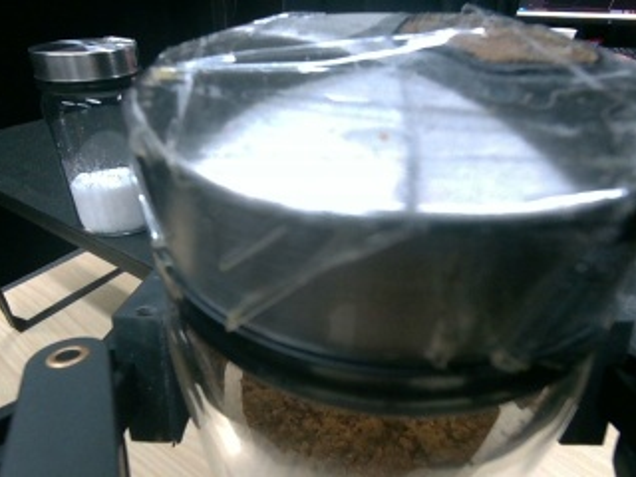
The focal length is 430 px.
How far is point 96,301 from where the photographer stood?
0.508 metres

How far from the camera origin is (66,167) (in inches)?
10.47

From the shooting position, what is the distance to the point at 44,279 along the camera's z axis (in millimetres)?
541

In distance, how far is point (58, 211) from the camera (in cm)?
30.0

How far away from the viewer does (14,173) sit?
0.356 m

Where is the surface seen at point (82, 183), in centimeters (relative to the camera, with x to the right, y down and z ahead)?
(-14.5, -3.4, 26.4)

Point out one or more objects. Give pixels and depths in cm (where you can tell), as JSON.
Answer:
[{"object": "brown-powder jar", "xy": [408, 247]}, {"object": "white-powder jar", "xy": [94, 128], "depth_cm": 25.4}]

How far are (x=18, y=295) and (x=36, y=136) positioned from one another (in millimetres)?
202

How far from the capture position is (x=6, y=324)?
1.549ft

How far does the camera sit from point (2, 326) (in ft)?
1.536

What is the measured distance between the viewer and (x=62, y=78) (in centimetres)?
24.4

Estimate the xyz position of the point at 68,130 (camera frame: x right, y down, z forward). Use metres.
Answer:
(-0.149, -0.065, 0.254)
